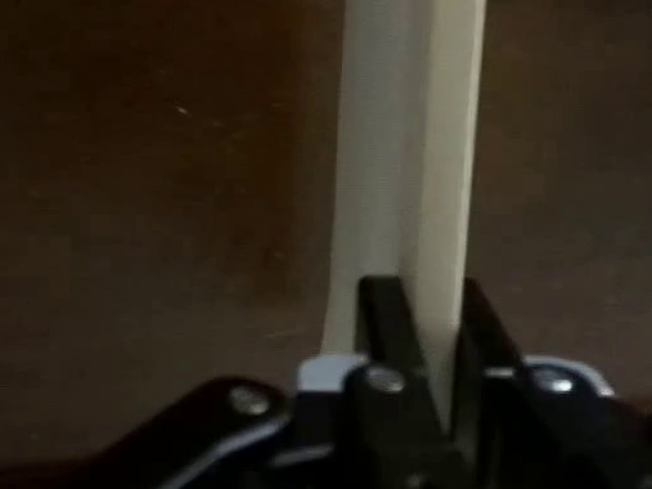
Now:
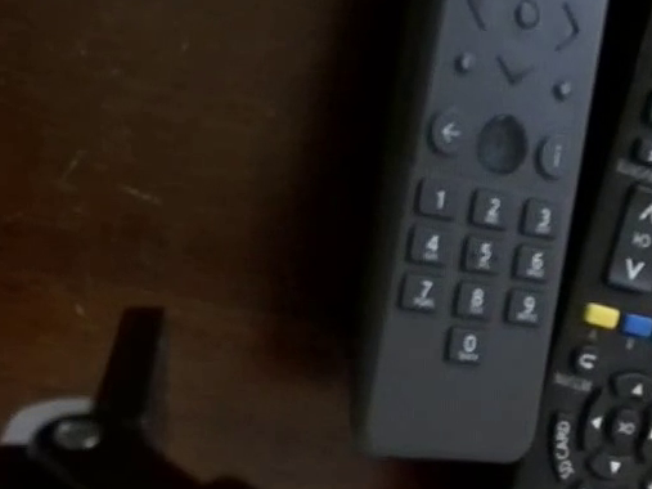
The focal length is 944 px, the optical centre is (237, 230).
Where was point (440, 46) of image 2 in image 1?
out of view
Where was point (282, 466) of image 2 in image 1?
[606, 26]
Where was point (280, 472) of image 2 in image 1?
[606, 30]
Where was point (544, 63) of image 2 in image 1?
out of view
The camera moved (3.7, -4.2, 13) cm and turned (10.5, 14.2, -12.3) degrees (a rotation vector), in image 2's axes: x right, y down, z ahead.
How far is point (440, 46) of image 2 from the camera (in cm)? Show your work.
In image 1: out of view, so can't triangulate
Estimated depth ≈ 18.5 cm
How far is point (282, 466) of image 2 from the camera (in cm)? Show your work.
In image 1: (606, 26)
Lens distortion: small
Without the rotation = (606, 26) rotated by (-10.5, -14.2, 12.3) degrees = (367, 261)
Shift in y = 261 − 466 = -205 px
Pixels from centre = 261 − 230 = 31 px
Depth = (focal length × move down − pixels from centre × move ahead) / shift = (944 × (-4.2) − 31 × 13) / (-205) = (-3964.8 − 403) / (-205) = -4367.8 / (-205) = 21.3 cm
